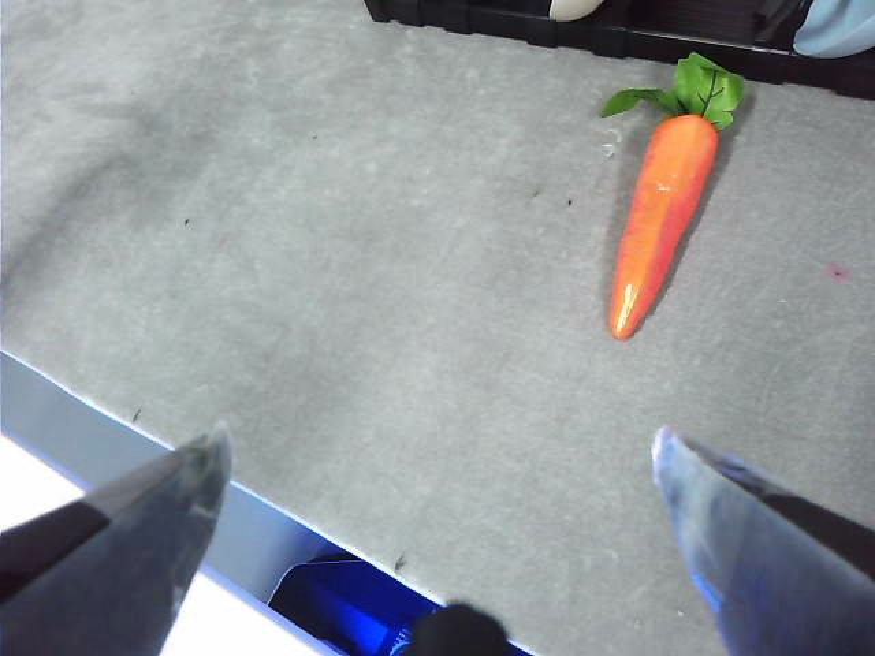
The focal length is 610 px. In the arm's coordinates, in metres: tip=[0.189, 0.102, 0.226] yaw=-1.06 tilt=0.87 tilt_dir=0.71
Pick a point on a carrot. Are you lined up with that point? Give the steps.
Carrot: at (703, 99)
Spot straight below the gripper: (539, 563)
Gap right in the image ≈ 0.120 m
Gap up in the image ≈ 0.262 m
Image right, in the arm's axes = (cos(yaw), sin(yaw)) = (cos(-1.06), sin(-1.06)) = (0.489, -0.872)
Image up, in the arm's axes = (-sin(yaw), cos(yaw)) = (0.872, 0.489)
Move = gap right × image right + gap up × image up = 0.120 × (0.489, -0.872) + 0.262 × (0.872, 0.489) = (0.287, 0.023) m
Goal = tip + move = (0.189, 0.102) + (0.287, 0.023) = (0.476, 0.125) m
Distance to move = √(0.287² + 0.023²) = 0.288 m
Lined up (within 0.02 m)? 0.288 ≥ 0.02, so no
